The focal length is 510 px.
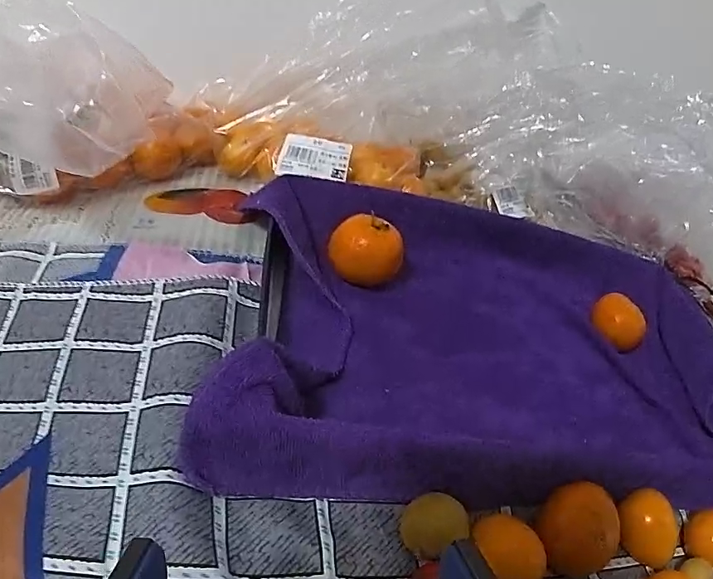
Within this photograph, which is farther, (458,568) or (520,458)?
(520,458)

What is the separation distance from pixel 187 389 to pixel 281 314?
69mm

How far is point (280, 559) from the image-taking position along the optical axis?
16.8 centimetres

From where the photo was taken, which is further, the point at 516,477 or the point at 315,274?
the point at 315,274

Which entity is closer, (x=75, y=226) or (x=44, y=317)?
(x=44, y=317)

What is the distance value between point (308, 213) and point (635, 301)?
0.857 ft

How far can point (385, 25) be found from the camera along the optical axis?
0.36m

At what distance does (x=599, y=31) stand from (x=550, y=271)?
0.28 metres

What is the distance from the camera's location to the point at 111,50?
28.7 cm

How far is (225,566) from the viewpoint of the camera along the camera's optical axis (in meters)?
0.16

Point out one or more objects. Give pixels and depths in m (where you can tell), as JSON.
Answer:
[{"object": "purple towel", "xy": [487, 372], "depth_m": 0.272}, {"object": "dark tray", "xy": [271, 289]}, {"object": "clear bags", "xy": [228, 122]}]

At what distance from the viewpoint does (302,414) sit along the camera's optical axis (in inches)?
7.83

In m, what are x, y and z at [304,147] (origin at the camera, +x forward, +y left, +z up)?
(0.386, 0.037, 0.112)

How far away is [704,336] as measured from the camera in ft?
1.08

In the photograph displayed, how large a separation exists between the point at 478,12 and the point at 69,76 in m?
0.31

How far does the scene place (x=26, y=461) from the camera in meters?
0.17

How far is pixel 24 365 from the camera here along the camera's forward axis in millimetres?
210

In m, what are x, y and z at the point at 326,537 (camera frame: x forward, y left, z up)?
(0.178, 0.011, -0.094)
